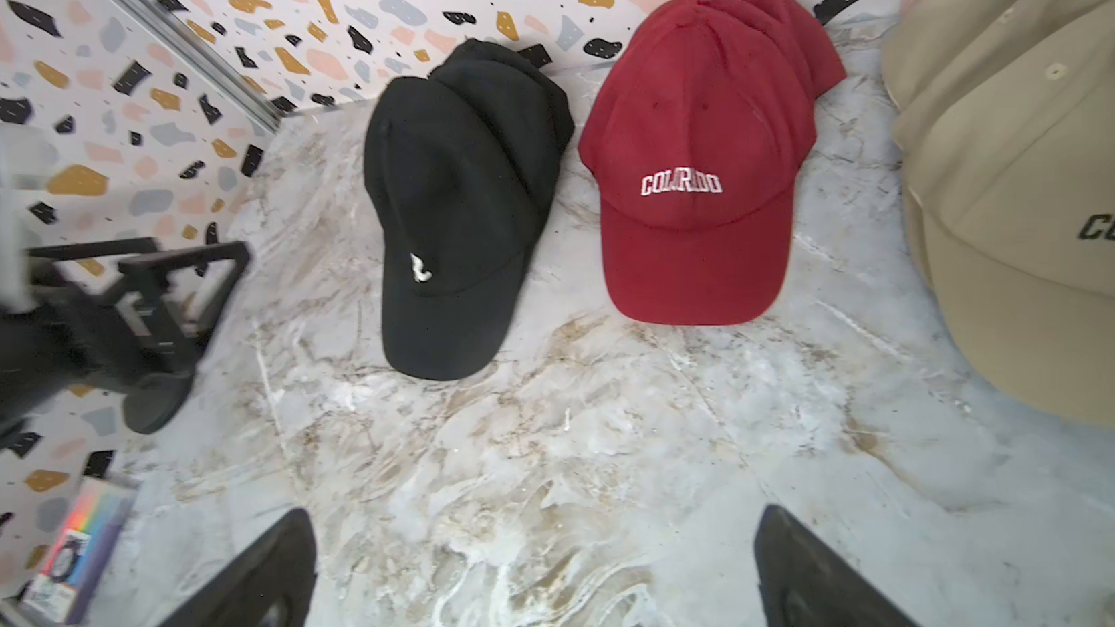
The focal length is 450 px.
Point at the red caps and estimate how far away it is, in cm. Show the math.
Pixel: (695, 155)
Edges: (588, 118), (795, 180)
Span in the image = √((795 - 588)² + (180 - 118)²) = 216 px
Physical span ≈ 19.0 cm
Depth = focal length · physical span / span in the image = 450 · 19.0 / 216 = 39.6 cm
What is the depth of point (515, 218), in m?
0.449
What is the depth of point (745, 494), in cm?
32.2
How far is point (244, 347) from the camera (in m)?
0.590
